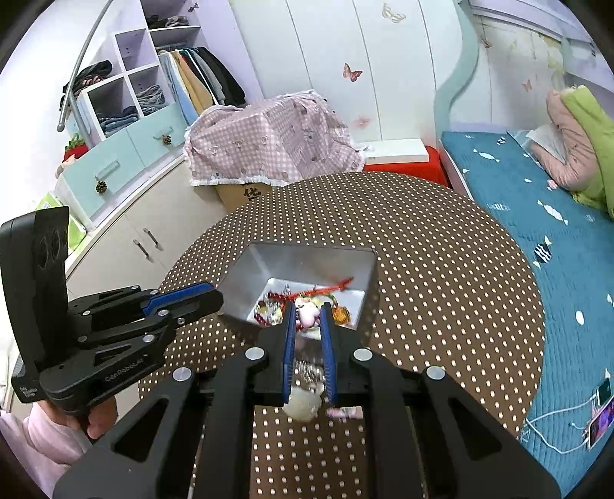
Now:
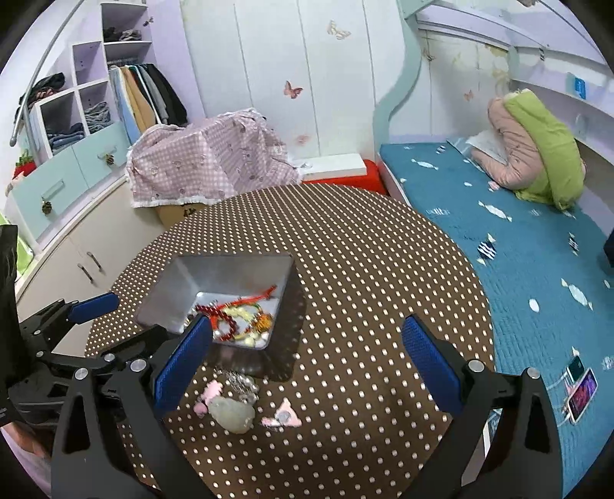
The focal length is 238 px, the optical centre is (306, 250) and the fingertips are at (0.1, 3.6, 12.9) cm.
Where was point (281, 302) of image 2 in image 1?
[364, 299]
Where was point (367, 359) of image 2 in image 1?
[433, 358]
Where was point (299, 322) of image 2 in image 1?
[373, 316]
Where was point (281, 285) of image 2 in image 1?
[361, 279]
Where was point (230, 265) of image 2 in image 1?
[305, 254]
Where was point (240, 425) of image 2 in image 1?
[305, 413]
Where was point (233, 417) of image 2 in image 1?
[299, 405]
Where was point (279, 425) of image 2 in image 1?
[344, 416]
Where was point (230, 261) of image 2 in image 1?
[305, 250]
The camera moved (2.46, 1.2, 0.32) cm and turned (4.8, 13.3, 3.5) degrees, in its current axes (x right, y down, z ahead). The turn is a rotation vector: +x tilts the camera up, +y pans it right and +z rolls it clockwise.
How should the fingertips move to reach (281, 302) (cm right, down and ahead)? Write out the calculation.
In image 1: (364, 299)
Lens distortion: too large to triangulate
Depth ≈ 17.1 cm
Right of the camera = (x - centre x) * depth / focal length = (281 - 306) * 17.1 / 238 = -1.8 cm
Down from the camera = (y - centre y) * depth / focal length = (302 - 250) * 17.1 / 238 = 3.7 cm
Offset = (right, down, depth) - fingertips = (-1.8, 3.7, 17.1) - (0.1, 3.6, 12.9) = (-1.9, 0.1, 4.2) cm
Between the fingers? no
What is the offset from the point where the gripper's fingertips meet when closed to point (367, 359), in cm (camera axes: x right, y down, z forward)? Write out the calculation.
In image 1: (433, 358)
Lens distortion: too large to triangulate
Depth ≈ 18.6 cm
Right of the camera ≈ 5.3 cm
Down from the camera ≈ 9.5 cm
Offset = (right, down, depth) - fingertips = (5.3, 9.5, 18.6) - (0.1, 3.6, 12.9) = (5.2, 5.9, 5.7) cm
Between the fingers? no
